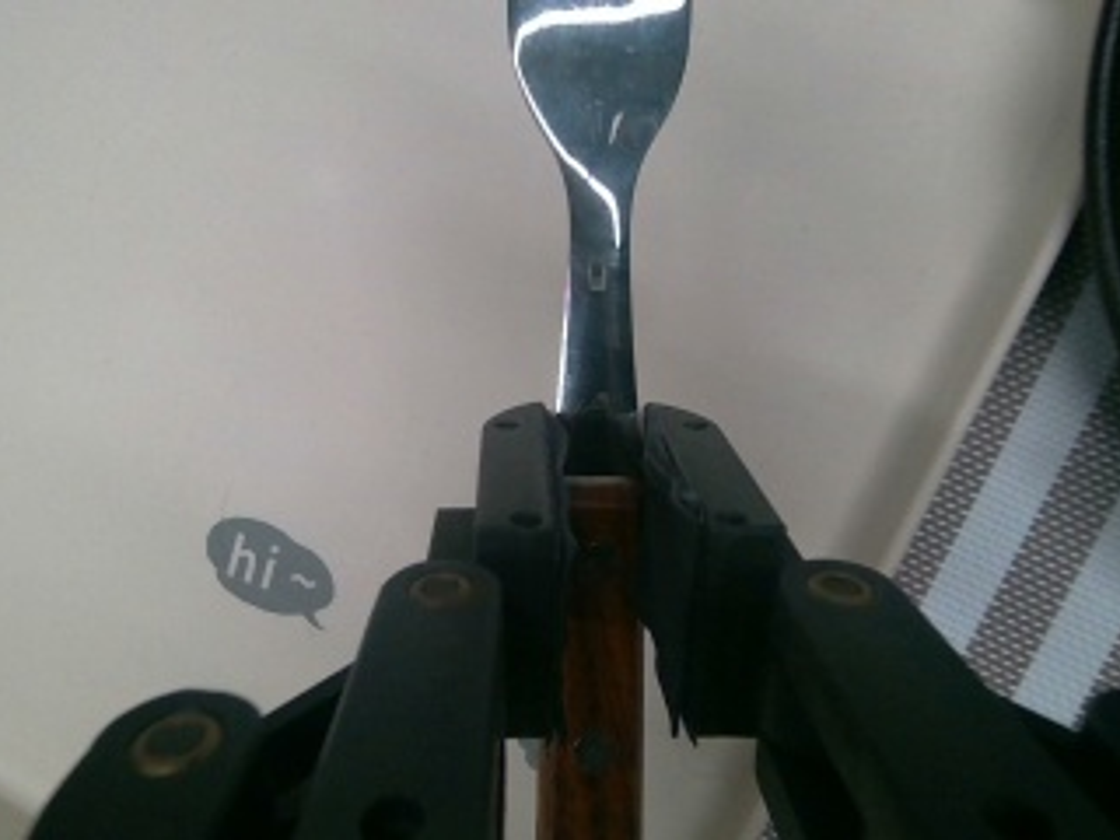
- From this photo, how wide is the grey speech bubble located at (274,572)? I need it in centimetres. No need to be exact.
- 2 cm
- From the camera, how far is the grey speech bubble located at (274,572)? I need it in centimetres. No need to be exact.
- 17 cm
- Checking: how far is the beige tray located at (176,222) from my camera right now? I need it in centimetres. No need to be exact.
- 18 cm
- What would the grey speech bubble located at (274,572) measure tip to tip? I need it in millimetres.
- 32 mm
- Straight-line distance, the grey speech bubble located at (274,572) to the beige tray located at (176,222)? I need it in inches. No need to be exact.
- 3 in
